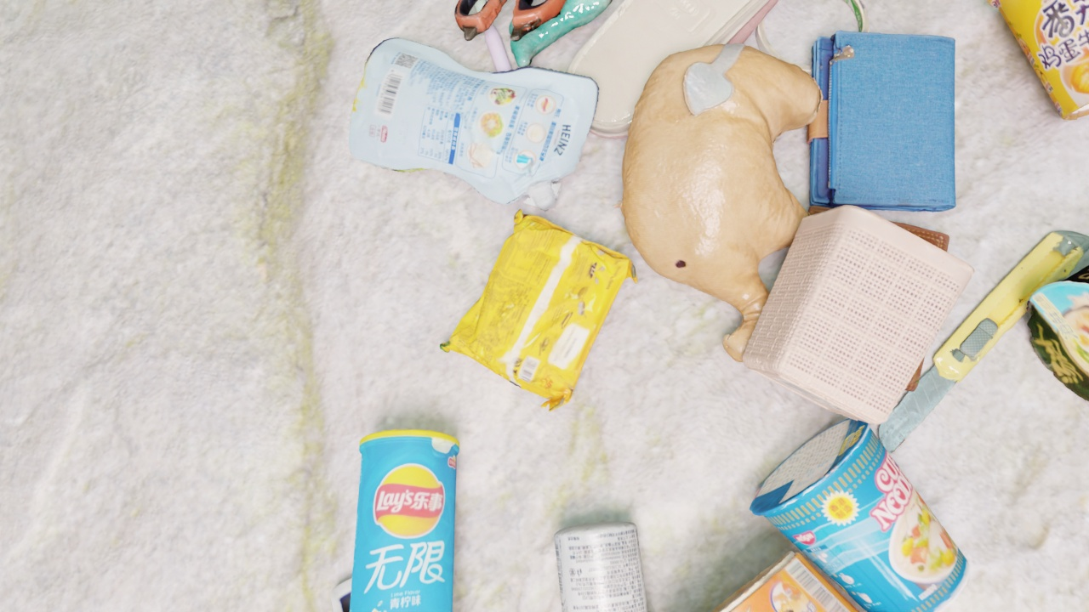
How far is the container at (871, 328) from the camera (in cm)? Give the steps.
Endpoints: (900, 227), (808, 400)
Real size ≈ 12.6 cm
Size in pixels = √((900 - 808)² + (400 - 227)²) = 196 px
Focal length ≈ 780 px
Distance = focal length × real size / size in pixels = 780 × 12.6 / 196 = 50.1 cm
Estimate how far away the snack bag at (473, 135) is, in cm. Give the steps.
Endpoints: (353, 100), (582, 147)
Real size ≈ 18.5 cm
Size in pixels = √((582 - 353)² + (147 - 100)²) = 234 px
Distance = focal length × real size / size in pixels = 780 × 18.5 / 234 = 61.7 cm
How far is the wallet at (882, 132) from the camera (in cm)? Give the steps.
Endpoints: (882, 34), (882, 210)
Real size ≈ 13.2 cm
Size in pixels = 210 - 34 = 176 px
Distance = focal length × real size / size in pixels = 780 × 13.2 / 176 = 58.5 cm
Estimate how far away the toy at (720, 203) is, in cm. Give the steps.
Endpoints: (735, 44), (737, 361)
Real size ≈ 23.0 cm
Size in pixels = √((737 - 735)² + (361 - 44)²) = 317 px
Distance = focal length × real size / size in pixels = 780 × 23.0 / 317 = 56.6 cm
